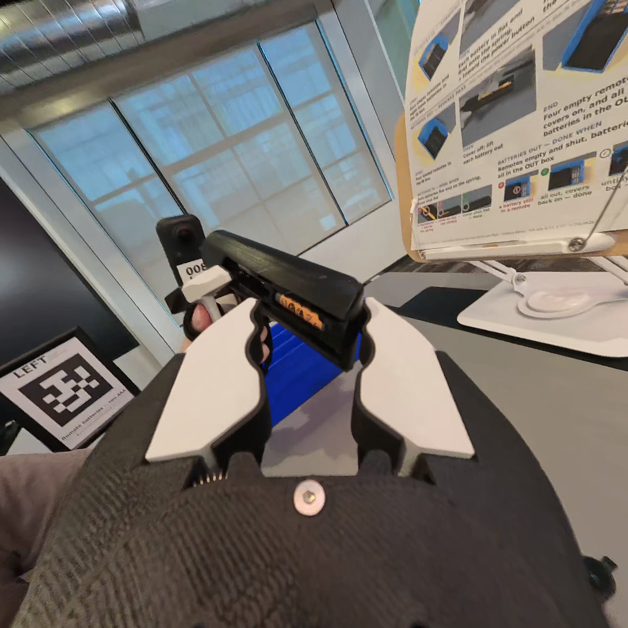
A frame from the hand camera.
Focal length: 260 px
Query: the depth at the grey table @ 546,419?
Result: It's about 25.5 cm away.
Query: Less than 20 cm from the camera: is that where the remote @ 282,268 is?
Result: yes
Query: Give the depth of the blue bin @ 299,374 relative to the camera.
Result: Maybe 46.8 cm.
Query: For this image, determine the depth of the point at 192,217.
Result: About 28.7 cm.
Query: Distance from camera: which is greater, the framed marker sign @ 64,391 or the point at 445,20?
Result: It's the framed marker sign @ 64,391.
